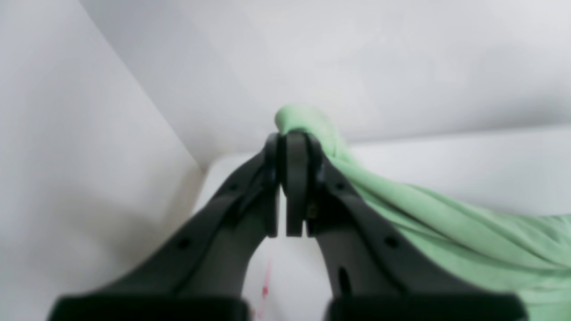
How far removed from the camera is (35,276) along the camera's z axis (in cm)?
36.3

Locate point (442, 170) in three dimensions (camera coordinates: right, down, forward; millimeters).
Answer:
(320, 16, 506)

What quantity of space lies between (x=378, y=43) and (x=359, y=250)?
1.573ft

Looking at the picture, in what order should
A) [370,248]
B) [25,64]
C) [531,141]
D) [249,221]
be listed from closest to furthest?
[370,248] < [249,221] < [25,64] < [531,141]

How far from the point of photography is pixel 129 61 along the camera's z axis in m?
0.500

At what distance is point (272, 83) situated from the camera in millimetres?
526

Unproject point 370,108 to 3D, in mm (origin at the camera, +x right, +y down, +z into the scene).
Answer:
(183, -127, 555)

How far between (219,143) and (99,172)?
0.271 metres

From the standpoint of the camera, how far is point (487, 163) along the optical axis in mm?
488

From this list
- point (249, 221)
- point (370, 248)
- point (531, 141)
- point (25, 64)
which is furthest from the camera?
point (531, 141)

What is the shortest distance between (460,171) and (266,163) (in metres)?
0.534

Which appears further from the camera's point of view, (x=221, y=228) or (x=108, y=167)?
(x=108, y=167)

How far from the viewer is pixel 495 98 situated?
0.521 meters

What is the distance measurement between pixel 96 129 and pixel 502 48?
778 mm

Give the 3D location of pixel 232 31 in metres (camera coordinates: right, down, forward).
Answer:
(-0.108, -0.247, 0.453)

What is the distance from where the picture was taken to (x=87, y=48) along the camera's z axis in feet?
1.438

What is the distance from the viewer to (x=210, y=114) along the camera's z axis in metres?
0.590

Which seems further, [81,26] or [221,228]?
[81,26]

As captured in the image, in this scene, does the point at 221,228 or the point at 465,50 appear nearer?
the point at 221,228

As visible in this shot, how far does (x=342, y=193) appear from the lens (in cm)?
8.4

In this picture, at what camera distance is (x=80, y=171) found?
42.7cm

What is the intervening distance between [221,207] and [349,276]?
44 mm

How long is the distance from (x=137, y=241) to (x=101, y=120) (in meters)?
0.259
